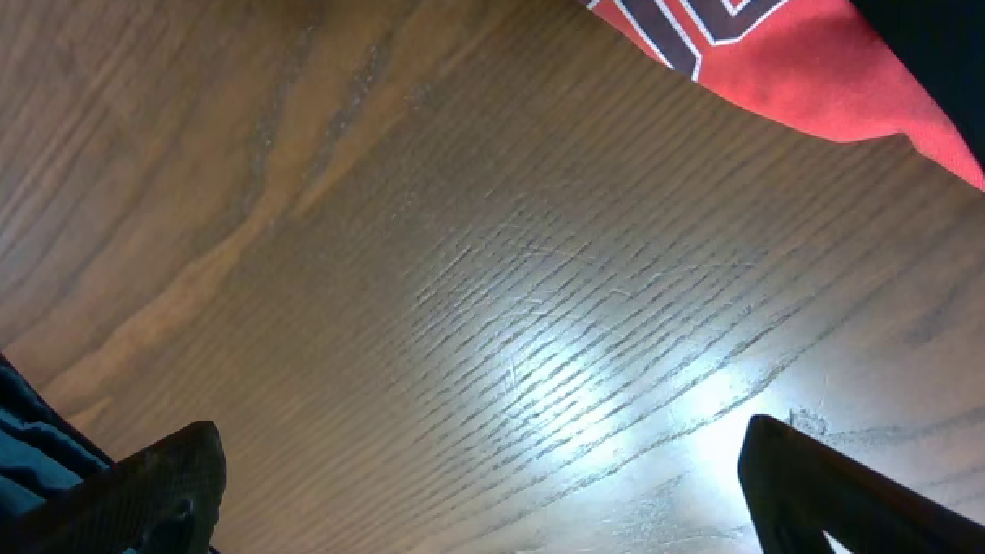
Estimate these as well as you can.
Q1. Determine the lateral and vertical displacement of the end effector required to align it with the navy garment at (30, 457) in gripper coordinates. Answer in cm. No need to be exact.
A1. Move 23 centimeters to the left and 13 centimeters down.

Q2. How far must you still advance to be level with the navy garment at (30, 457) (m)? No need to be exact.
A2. The navy garment at (30, 457) is 0.13 meters ahead.

